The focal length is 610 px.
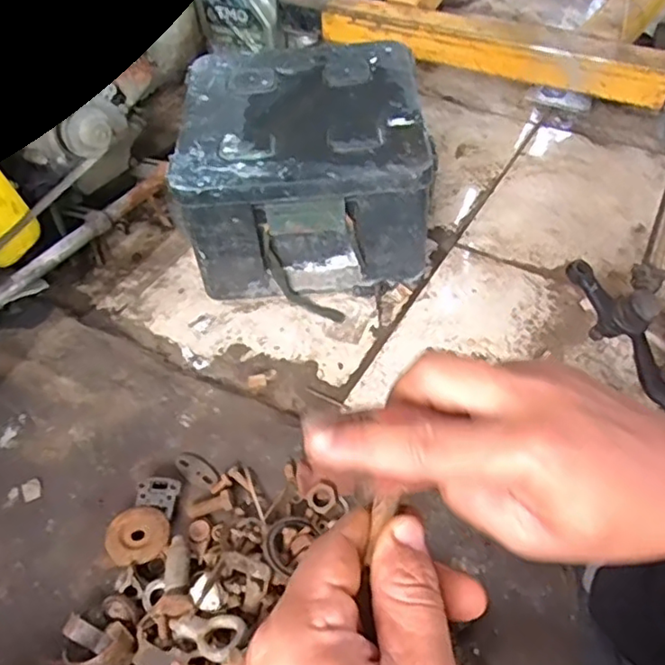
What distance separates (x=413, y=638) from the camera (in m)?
0.196

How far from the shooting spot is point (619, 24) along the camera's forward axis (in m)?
1.093

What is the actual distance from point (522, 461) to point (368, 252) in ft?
2.321

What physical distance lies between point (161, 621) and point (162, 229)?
64.3 centimetres

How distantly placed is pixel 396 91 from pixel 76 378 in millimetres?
623

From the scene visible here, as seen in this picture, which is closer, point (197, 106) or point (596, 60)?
point (197, 106)

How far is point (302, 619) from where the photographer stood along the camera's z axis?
0.637ft

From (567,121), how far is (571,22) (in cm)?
37.7

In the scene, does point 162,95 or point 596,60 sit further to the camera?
point 162,95

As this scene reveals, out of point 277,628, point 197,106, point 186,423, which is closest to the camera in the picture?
point 277,628

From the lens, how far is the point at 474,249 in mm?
1007

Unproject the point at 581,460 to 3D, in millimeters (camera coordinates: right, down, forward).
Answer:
(89, 46, 220)

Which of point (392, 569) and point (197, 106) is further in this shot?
point (197, 106)

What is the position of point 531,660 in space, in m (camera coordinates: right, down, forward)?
(0.202, 0.333, 0.625)

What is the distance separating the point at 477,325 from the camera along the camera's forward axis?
2.975ft

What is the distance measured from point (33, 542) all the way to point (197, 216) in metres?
0.453

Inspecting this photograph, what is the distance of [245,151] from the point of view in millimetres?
838

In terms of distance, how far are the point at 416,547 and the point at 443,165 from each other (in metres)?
0.994

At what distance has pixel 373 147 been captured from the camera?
2.747ft

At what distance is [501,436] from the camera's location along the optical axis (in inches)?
8.77

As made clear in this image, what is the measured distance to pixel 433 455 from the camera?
223mm

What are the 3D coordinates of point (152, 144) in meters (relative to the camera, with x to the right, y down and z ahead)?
(-0.344, -0.359, 1.176)

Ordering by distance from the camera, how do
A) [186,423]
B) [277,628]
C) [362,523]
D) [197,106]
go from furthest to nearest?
[197,106], [186,423], [362,523], [277,628]
